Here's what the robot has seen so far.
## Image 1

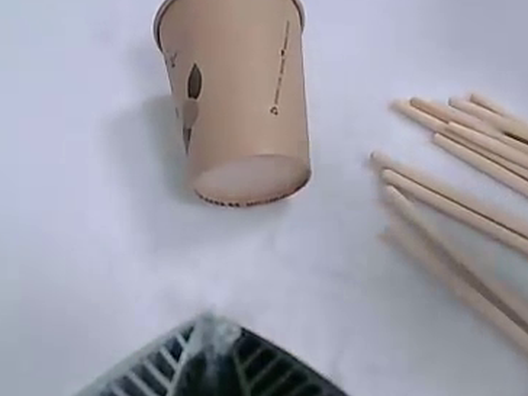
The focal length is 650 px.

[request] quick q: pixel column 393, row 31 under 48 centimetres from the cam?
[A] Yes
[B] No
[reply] A
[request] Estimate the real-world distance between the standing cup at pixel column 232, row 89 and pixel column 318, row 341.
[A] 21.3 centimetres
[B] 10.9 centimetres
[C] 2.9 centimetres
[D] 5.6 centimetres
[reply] B
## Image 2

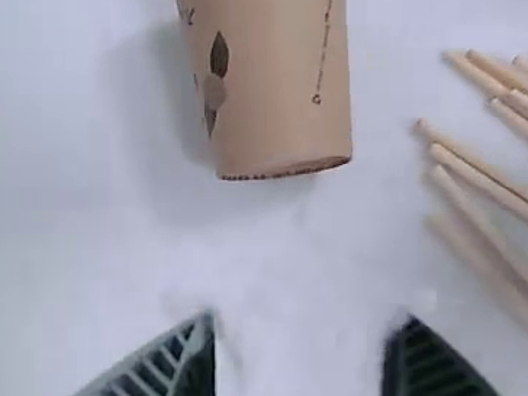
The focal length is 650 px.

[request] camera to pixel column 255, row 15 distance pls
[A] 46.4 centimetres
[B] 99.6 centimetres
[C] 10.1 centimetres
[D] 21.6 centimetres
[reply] D
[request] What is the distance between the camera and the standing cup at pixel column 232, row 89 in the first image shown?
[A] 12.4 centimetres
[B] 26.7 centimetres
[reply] B
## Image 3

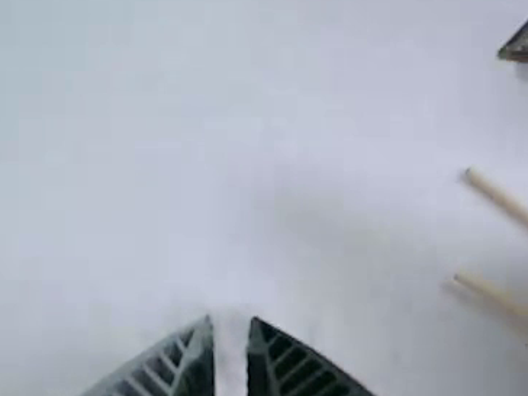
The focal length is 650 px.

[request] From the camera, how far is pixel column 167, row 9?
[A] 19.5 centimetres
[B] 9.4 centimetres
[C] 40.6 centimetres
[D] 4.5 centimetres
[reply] C
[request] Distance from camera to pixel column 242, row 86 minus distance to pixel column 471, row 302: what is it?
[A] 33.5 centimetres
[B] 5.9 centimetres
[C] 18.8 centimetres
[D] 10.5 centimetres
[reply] D
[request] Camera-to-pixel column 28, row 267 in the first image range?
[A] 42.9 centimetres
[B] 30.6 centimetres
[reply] B
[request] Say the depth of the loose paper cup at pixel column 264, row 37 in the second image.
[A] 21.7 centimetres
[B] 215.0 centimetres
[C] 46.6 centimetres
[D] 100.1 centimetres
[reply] A
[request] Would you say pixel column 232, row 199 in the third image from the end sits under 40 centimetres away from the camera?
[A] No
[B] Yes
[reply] B
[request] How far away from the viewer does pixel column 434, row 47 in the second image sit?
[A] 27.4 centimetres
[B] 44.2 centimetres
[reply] A
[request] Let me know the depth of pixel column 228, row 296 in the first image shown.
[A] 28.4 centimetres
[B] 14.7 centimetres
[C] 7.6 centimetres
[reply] A
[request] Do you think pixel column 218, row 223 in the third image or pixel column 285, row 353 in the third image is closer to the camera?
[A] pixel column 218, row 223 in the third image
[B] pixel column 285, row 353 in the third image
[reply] B
